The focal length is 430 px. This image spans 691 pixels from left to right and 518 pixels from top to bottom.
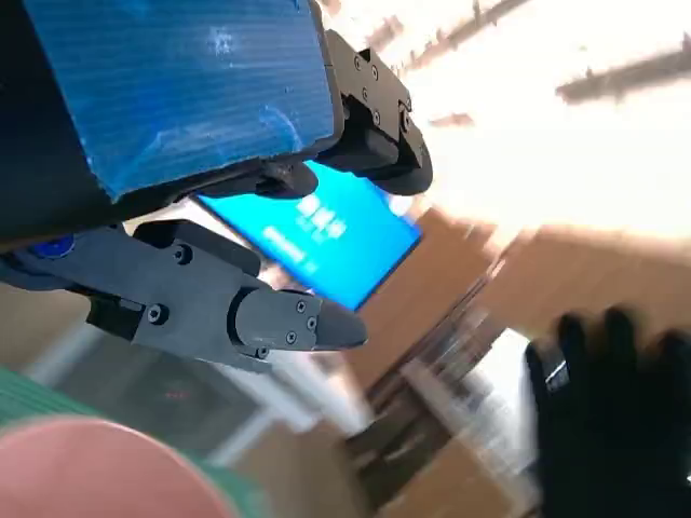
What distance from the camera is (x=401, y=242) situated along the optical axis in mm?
1316

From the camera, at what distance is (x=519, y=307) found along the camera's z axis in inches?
113.65

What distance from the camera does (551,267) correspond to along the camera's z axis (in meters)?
2.976

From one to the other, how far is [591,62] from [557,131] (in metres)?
0.694

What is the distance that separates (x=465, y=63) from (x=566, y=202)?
1481mm

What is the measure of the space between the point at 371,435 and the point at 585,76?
2.769 metres

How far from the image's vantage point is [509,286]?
309.4cm

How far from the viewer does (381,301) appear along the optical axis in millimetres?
3567

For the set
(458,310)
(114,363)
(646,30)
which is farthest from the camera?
(458,310)

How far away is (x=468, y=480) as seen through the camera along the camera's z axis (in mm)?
2188

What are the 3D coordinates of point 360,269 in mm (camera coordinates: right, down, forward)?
(48, 23, 1279)

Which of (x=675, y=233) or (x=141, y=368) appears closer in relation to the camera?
(x=141, y=368)

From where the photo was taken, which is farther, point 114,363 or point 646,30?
point 646,30

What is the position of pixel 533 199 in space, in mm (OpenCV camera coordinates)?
(1776, -587, 3946)

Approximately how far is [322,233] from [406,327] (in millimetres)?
2409

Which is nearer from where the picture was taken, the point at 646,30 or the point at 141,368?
the point at 141,368

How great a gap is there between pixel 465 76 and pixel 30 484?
393.8 centimetres

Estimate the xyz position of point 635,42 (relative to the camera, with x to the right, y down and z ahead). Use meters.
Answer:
(1.578, -1.188, 2.272)

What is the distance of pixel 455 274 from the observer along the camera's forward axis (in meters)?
3.496

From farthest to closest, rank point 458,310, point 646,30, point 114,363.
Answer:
point 458,310 > point 646,30 > point 114,363

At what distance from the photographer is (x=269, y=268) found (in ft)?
3.878

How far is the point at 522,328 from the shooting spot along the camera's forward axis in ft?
9.017

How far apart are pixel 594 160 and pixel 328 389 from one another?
2991 mm
